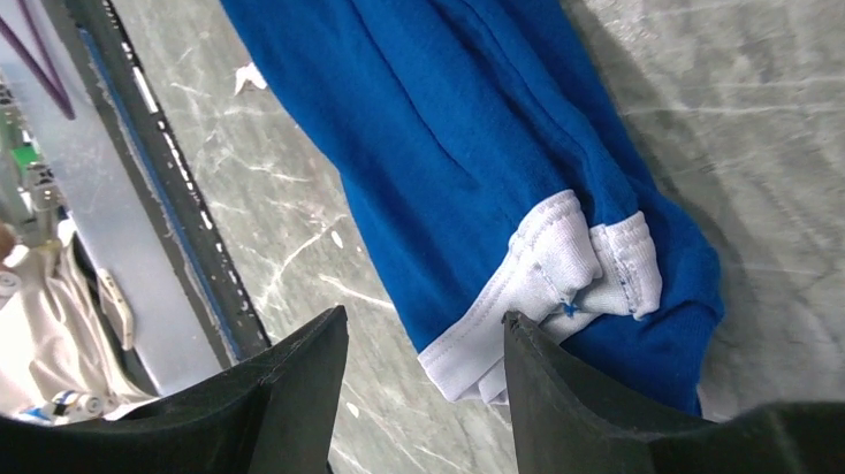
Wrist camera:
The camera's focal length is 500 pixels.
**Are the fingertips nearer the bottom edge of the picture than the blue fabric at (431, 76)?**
Yes.

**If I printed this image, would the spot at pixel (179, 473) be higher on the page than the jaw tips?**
No.

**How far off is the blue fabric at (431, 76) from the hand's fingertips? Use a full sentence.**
The distance from the fingertips to the blue fabric at (431, 76) is 6.9 centimetres.

